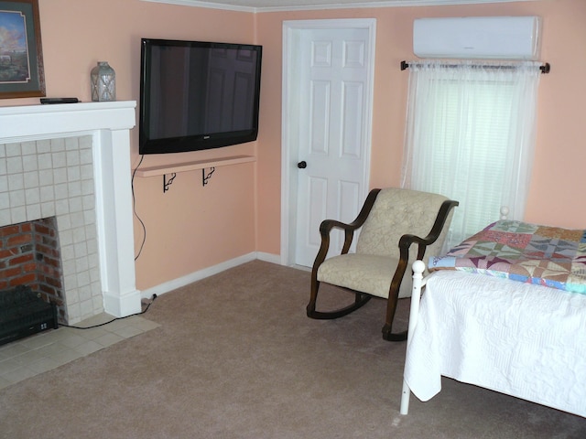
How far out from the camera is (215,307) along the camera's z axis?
448cm

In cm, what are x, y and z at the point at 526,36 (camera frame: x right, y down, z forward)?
(138, -108, 376)

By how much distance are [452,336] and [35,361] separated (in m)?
2.33

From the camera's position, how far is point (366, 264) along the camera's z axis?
4.03 metres

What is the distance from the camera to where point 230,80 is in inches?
186

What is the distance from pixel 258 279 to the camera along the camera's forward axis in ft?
16.6

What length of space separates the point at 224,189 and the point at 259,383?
6.79 ft

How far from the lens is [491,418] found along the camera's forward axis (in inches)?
125

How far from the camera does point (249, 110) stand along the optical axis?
5.02 metres

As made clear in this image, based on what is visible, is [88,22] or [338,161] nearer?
[88,22]

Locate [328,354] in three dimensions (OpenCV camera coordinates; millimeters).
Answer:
(211, 809, 3814)

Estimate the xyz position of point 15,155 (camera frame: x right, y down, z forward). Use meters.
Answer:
(-1.59, -0.37, 3.65)

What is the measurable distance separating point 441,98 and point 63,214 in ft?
8.50

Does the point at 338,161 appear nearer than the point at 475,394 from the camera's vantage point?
No

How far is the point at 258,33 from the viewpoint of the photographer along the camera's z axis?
5148mm

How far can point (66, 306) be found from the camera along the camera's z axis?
13.4 feet

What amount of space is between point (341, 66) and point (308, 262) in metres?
1.67

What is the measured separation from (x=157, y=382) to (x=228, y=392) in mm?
407

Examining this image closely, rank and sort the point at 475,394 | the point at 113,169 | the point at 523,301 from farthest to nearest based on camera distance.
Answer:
the point at 113,169
the point at 475,394
the point at 523,301

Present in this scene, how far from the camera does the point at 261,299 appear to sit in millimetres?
4641

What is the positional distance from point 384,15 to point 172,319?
2.58 m

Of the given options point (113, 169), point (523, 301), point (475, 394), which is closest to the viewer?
point (523, 301)

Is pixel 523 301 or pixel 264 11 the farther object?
pixel 264 11
